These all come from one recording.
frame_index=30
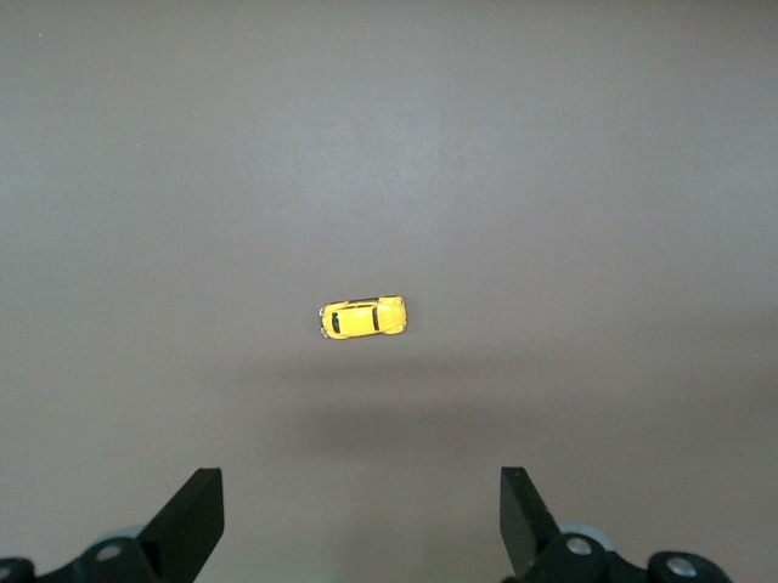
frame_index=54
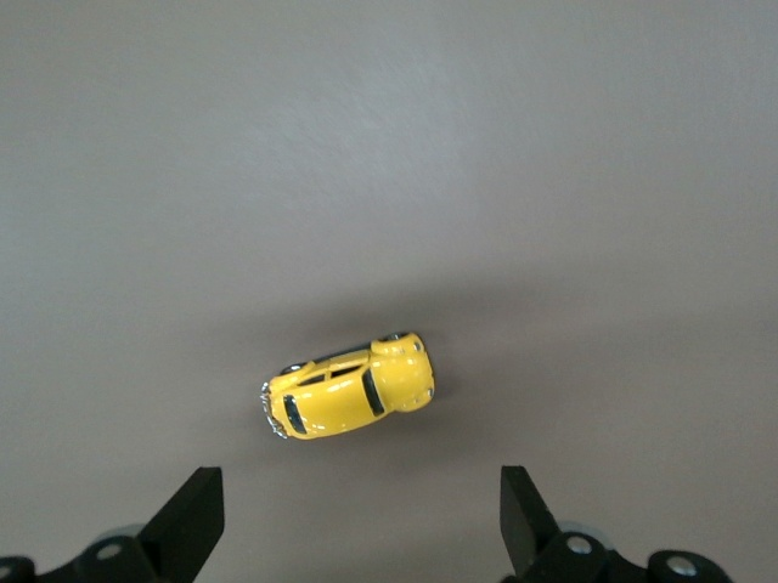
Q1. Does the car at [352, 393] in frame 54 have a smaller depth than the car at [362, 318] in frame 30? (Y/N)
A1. Y

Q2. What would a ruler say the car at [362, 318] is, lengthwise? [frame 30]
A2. around 10.6 centimeters

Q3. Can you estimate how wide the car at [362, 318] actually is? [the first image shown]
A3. around 4.3 centimeters

